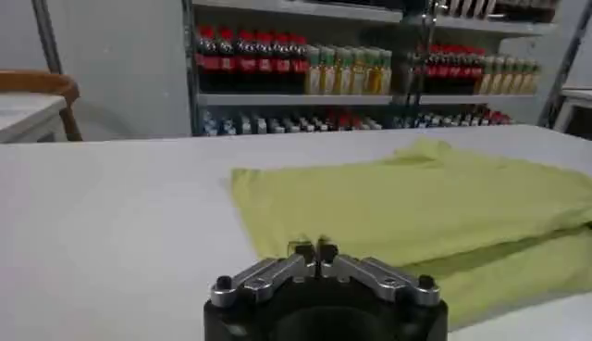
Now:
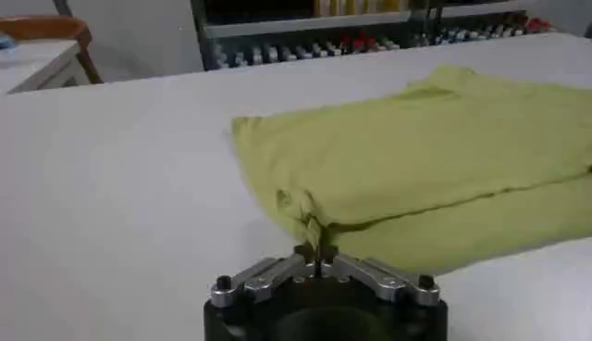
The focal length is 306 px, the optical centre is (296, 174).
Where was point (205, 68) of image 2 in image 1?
[194, 132]
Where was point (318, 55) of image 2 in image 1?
[305, 128]
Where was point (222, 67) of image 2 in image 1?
[211, 132]
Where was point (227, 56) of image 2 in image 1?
[215, 122]
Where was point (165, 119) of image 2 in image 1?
[157, 184]
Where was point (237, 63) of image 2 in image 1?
[225, 129]
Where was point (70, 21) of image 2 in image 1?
[59, 79]
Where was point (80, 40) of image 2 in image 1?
[66, 96]
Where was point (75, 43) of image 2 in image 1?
[61, 98]
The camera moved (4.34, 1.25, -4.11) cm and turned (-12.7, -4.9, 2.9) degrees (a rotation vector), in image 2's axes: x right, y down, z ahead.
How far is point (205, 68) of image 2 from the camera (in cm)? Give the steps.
In image 1: (194, 132)
Lens distortion: small
Without the rotation = (194, 132) rotated by (12.7, 4.9, -2.9) degrees = (214, 66)
Parallax in x = 214 - 205 = 9 px, too small to triangulate
Estimated depth ~ 116.8 cm
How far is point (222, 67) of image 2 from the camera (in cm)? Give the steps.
In image 1: (211, 132)
Lens distortion: small
Without the rotation = (211, 132) rotated by (12.7, 4.9, -2.9) degrees = (231, 65)
Parallax in x = 231 - 222 = 9 px, too small to triangulate
Estimated depth ~ 130.5 cm
